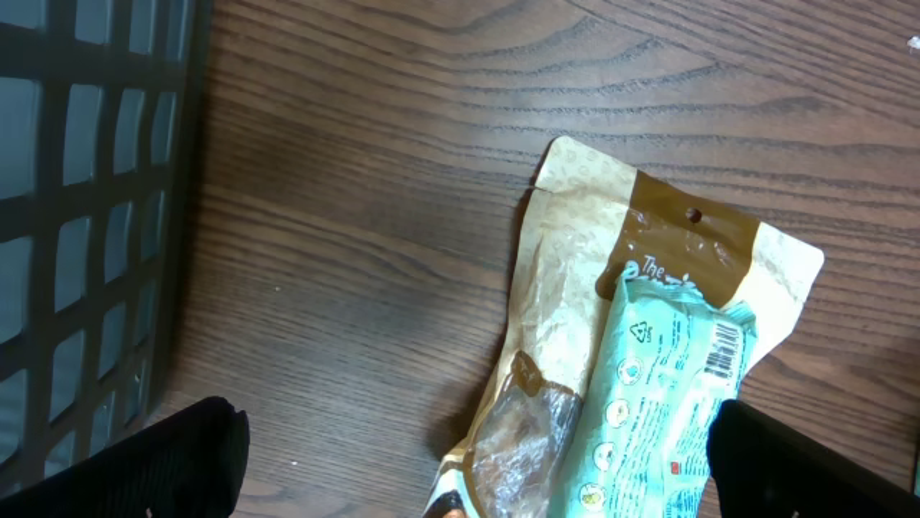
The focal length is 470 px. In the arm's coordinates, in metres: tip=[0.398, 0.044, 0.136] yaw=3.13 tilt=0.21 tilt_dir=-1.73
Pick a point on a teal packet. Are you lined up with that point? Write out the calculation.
Teal packet: pixel (676, 344)
Going straight down, the gripper lands at: (451, 256)
Offset right in the image ≈ 0.098 m
Offset up in the image ≈ -0.029 m
Image right, in the arm's axes = (cos(yaw), sin(yaw)) = (cos(3.13), sin(3.13)) = (-1.000, 0.012)
Image up, in the arm's axes = (-sin(yaw), cos(yaw)) = (-0.012, -1.000)
Move = offset right × image right + offset up × image up = 0.098 × (-1.000, 0.012) + (-0.029) × (-0.012, -1.000) = (-0.098, 0.030) m
New position = tip + move = (0.398, 0.044) + (-0.098, 0.030) = (0.300, 0.074) m
Length of the move = √((-0.098)² + 0.030²) = 0.102 m
Lined up (within 0.02 m)? 0.102 ≥ 0.02, so no
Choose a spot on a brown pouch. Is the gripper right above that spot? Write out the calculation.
Brown pouch: pixel (614, 223)
Going straight down, the gripper lands at: (451, 256)
Offset right in the image ≈ 0.074 m
Offset up in the image ≈ 0.021 m
Image right, in the arm's axes = (cos(yaw), sin(yaw)) = (cos(3.13), sin(3.13)) = (-1.000, 0.012)
Image up, in the arm's axes = (-sin(yaw), cos(yaw)) = (-0.012, -1.000)
Move = offset right × image right + offset up × image up = 0.074 × (-1.000, 0.012) + 0.021 × (-0.012, -1.000) = (-0.074, -0.020) m
New position = tip + move = (0.398, 0.044) + (-0.074, -0.020) = (0.324, 0.024) m
Length of the move = √((-0.074)² + (-0.020)²) = 0.077 m
Lined up (within 0.02 m)? 0.077 ≥ 0.02, so no
